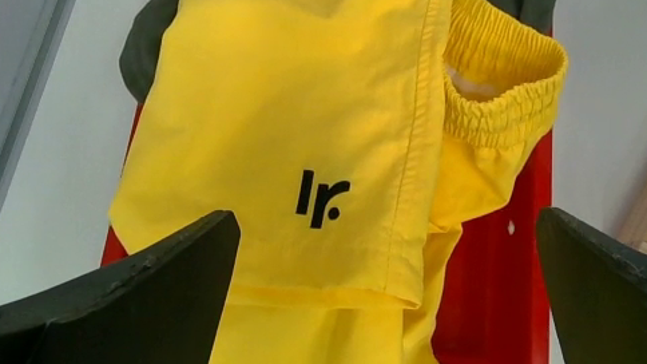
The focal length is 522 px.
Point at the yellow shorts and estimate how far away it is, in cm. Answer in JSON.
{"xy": [320, 103], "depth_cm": 30.4}
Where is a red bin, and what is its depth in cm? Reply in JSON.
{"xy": [494, 331], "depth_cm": 39.3}
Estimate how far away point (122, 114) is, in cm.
43.1
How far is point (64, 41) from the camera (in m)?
0.443
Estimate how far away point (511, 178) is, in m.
0.348
